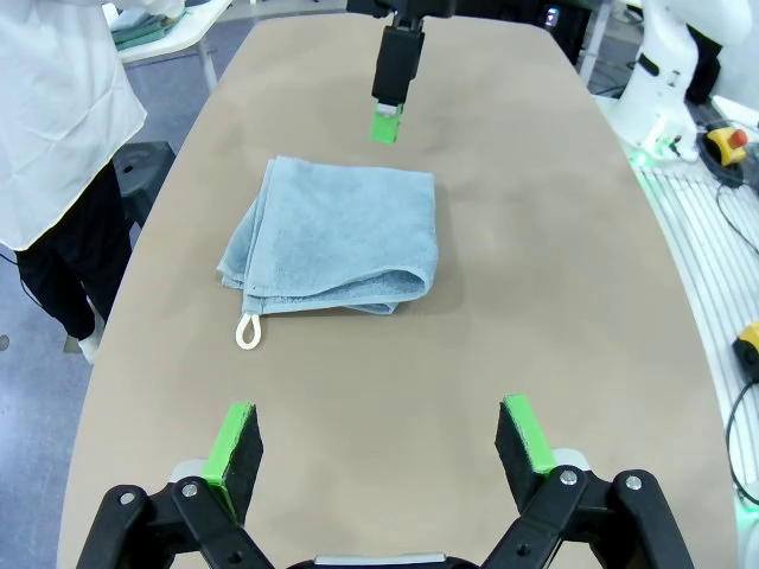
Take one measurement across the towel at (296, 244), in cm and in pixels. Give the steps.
True span ≈ 21.8 cm
Edge pixels: (219, 264), (435, 210)
Span in the image = √((435 - 219)² + (264 - 210)²) = 223 px
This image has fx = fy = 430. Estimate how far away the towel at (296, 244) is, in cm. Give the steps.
Distance = focal length × true span / span in the image = 430 × 21.8 / 223 = 42.0 cm
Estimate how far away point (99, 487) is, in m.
0.28
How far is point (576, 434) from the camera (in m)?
0.31
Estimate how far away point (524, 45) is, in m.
0.68
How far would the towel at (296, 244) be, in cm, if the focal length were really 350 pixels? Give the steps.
Distance = focal length × true span / span in the image = 350 × 21.8 / 223 = 34.2 cm
